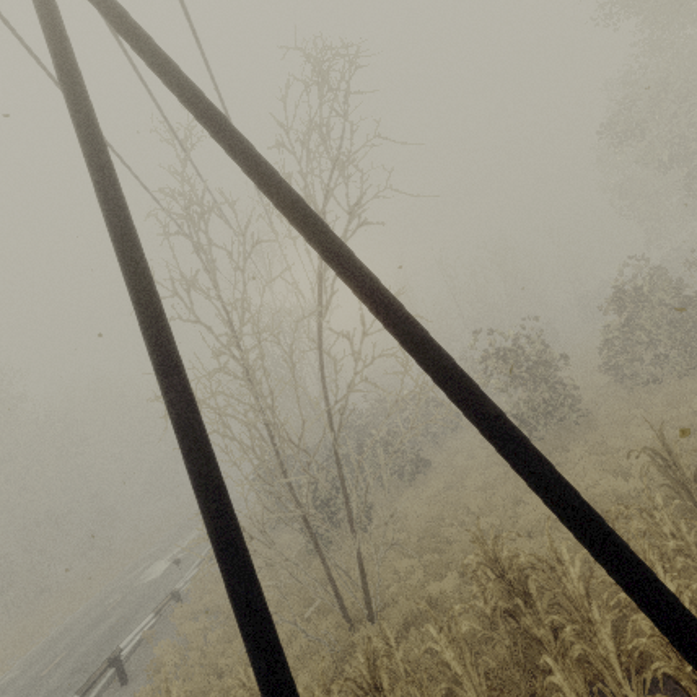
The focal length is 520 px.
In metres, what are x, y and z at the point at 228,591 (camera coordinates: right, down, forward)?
(-0.97, 1.87, 4.29)

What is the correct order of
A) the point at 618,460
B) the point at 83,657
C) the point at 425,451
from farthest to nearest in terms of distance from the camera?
the point at 425,451 → the point at 83,657 → the point at 618,460

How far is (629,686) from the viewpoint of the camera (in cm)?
700

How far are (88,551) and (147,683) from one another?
29696 millimetres

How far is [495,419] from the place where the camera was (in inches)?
172

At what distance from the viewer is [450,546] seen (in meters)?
13.9

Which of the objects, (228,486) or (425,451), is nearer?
(425,451)

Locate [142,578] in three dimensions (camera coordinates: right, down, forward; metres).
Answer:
(-10.27, 11.09, 26.31)

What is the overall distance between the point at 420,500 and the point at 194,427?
47.6 feet

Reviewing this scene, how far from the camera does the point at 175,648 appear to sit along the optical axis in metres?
14.8

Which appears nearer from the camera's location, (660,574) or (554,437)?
(660,574)

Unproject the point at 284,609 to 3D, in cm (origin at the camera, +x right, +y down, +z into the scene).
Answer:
(-166, 617, 1342)

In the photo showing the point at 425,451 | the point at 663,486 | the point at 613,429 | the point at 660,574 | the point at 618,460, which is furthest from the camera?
the point at 425,451

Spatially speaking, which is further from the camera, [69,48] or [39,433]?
[39,433]

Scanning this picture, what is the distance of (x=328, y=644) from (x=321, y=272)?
24.1 feet

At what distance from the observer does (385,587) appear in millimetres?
13204

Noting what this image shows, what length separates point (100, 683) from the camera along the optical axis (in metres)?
15.2

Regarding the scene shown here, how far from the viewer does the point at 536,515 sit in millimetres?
12802

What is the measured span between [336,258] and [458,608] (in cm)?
595

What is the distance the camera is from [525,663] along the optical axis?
823 centimetres
